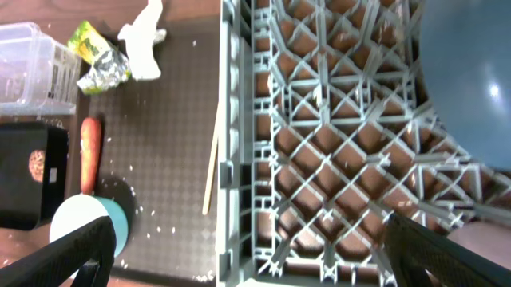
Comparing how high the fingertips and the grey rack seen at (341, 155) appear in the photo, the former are lower.
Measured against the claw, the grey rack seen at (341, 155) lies right.
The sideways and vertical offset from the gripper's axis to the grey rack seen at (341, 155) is 11.2 cm right and 8.2 cm down.
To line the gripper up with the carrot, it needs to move 27.2 cm left.
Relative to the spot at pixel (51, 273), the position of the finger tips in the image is higher.
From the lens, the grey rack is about 33.1 cm away.
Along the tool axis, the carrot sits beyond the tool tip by 32.9 cm.
